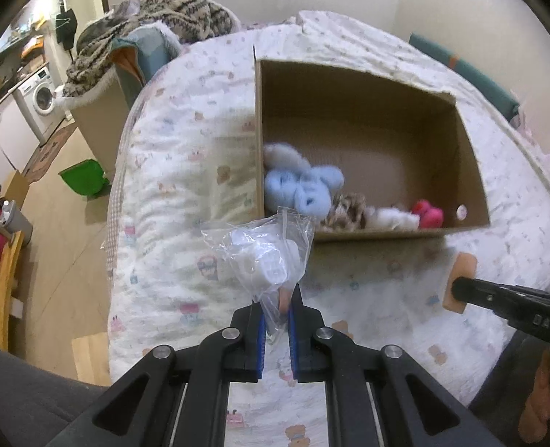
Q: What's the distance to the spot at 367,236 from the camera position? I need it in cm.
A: 19.9 centimetres.
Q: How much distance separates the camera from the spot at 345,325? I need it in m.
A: 0.202 metres.
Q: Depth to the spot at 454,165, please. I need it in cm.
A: 24.1 centimetres.
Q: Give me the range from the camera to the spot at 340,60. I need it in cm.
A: 63.5 centimetres.
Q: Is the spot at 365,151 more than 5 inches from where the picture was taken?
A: Yes.
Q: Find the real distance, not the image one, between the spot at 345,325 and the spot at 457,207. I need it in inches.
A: 9.2 inches.
